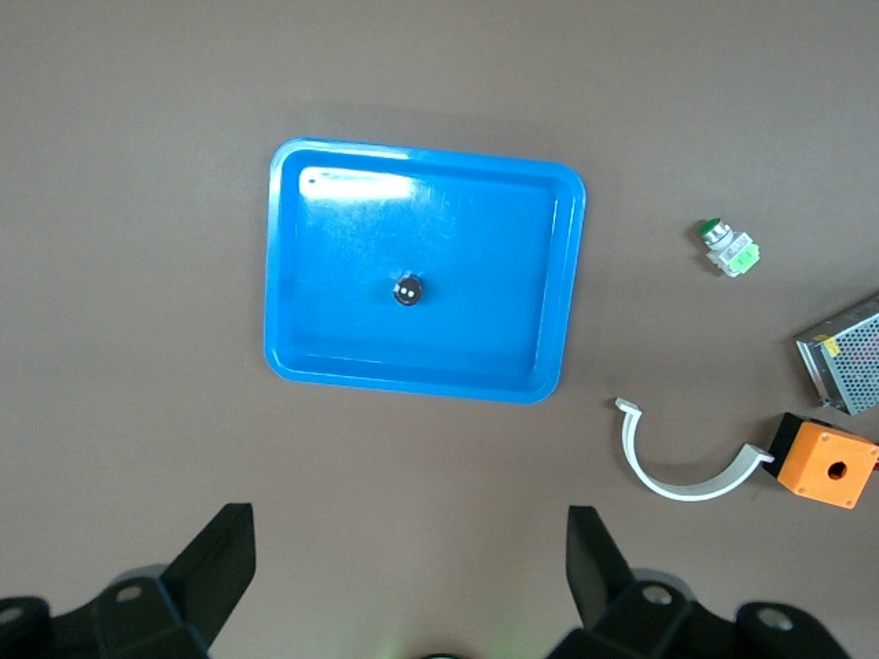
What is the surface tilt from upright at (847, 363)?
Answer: approximately 87 deg
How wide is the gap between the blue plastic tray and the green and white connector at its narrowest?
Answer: approximately 0.131m
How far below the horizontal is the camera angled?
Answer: approximately 79 deg
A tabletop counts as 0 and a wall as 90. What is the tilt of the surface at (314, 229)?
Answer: approximately 0 deg
